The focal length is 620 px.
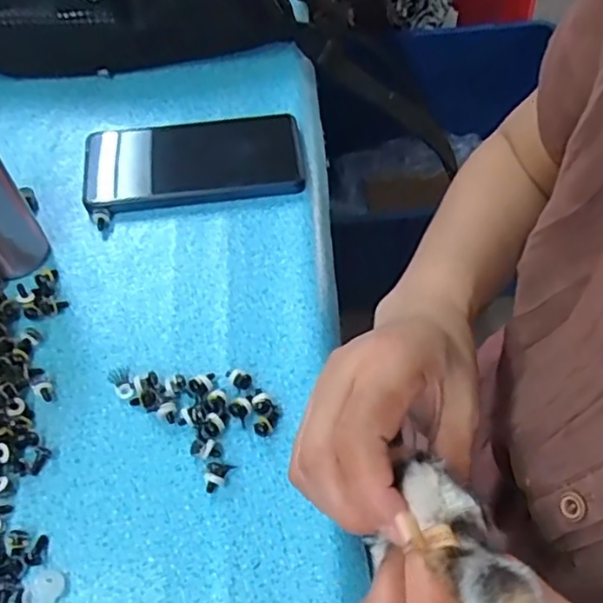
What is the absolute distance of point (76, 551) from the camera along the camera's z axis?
13.30 inches

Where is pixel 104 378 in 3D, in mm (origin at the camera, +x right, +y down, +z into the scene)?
(-128, 53, 405)

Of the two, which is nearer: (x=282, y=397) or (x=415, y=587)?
(x=415, y=587)

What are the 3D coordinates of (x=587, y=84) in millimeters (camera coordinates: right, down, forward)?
(144, -105, 327)

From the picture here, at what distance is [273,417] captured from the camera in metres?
0.379

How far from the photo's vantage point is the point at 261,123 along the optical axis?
53.1 centimetres

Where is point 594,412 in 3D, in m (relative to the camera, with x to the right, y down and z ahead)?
(0.130, 0.051, 0.268)

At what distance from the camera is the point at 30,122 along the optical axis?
0.553 m

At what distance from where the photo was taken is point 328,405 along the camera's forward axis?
0.245 meters

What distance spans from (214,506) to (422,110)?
1291mm

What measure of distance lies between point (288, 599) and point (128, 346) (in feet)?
0.646

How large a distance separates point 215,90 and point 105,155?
4.66 inches

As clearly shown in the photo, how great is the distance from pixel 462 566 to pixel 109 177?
424 mm

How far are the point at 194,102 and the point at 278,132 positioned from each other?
0.293 ft

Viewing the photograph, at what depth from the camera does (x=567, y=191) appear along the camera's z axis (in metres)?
0.311

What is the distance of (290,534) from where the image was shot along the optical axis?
0.338m

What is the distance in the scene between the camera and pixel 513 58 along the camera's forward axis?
57.23 inches

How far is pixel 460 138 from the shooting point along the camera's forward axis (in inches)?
59.50

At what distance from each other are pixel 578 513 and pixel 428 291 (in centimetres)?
13.3
